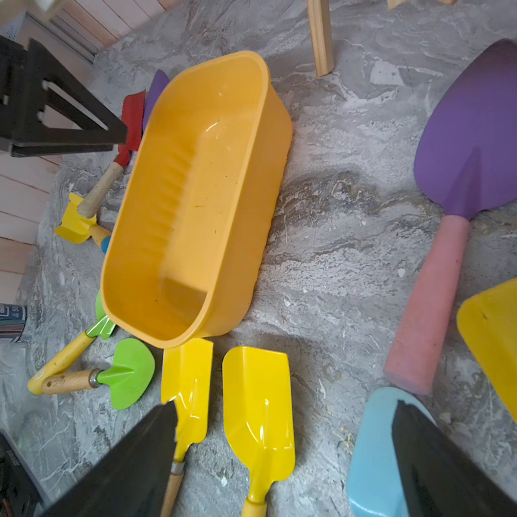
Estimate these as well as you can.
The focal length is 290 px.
Input: Looking from the purple shovel located at [482, 146] in the image, is the yellow shovel located at [256, 370] up or down?
Output: down
Input: The yellow shovel located at [256, 370] is fixed in place. Closer to the camera or farther from it: which way does the pink handle have to go to reach it?
Output: farther
Input: Reply with right or left: which side of the purple shovel located at [482, 146] is the yellow shovel located at [256, 370] on in the image?
Output: left
Input: Without touching the camera, which way should the pink handle be moved sideways so that it's centred horizontally in the frame?
Output: left
